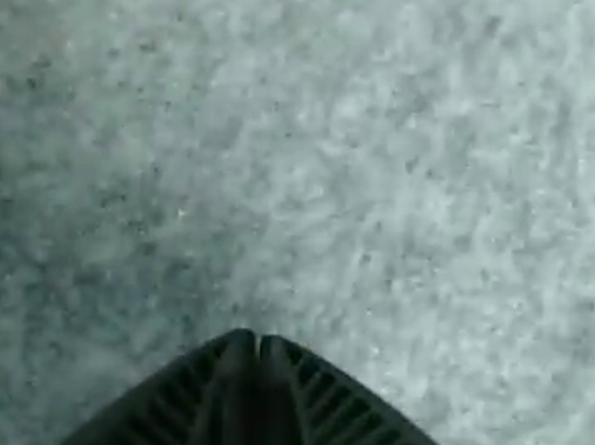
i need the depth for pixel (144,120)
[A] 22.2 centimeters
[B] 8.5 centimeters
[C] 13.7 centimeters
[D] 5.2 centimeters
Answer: C
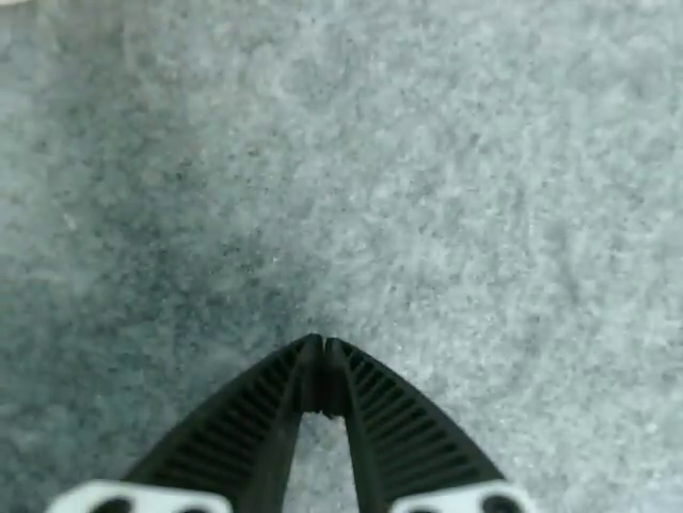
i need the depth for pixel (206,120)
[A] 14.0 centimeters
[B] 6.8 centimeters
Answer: A
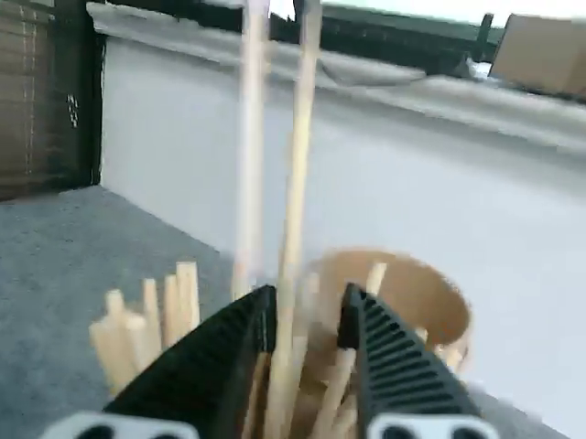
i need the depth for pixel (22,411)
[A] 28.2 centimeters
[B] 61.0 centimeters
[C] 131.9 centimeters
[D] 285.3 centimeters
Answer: A
